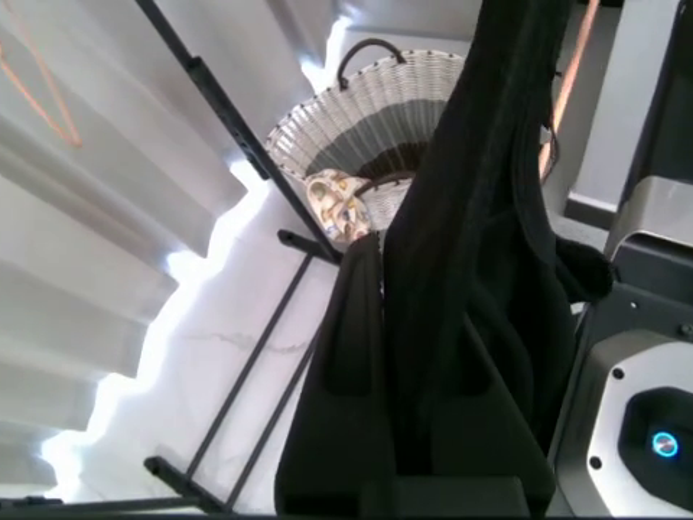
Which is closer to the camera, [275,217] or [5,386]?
[5,386]

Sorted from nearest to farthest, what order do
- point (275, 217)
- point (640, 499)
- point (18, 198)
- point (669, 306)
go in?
point (640, 499)
point (669, 306)
point (18, 198)
point (275, 217)

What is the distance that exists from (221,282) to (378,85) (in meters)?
0.71

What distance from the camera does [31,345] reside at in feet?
3.39

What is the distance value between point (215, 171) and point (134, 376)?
0.61 m

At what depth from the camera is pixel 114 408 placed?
1.26 meters

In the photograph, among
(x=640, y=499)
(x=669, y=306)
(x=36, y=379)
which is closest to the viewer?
(x=640, y=499)

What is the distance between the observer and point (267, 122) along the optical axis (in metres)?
1.38

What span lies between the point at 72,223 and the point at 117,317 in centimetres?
29.1

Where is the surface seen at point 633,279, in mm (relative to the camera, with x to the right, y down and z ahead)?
(214, 15, 345)

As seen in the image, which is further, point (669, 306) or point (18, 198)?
point (18, 198)

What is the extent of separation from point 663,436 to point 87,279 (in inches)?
45.02

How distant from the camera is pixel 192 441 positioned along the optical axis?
118.3 cm

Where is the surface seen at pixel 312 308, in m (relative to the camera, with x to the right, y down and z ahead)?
(-0.092, 0.133, 1.266)

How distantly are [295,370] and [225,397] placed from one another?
19.7 centimetres

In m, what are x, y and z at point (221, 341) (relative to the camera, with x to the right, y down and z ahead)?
(-0.344, 0.226, 1.279)

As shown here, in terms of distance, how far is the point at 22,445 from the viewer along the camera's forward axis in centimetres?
114.5

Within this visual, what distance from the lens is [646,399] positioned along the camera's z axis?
295 millimetres

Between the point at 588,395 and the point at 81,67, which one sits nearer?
the point at 588,395

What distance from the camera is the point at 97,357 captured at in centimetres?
117.1

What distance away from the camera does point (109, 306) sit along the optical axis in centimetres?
116.8

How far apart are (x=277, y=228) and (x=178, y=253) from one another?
28.9 centimetres

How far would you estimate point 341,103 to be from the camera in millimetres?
1018
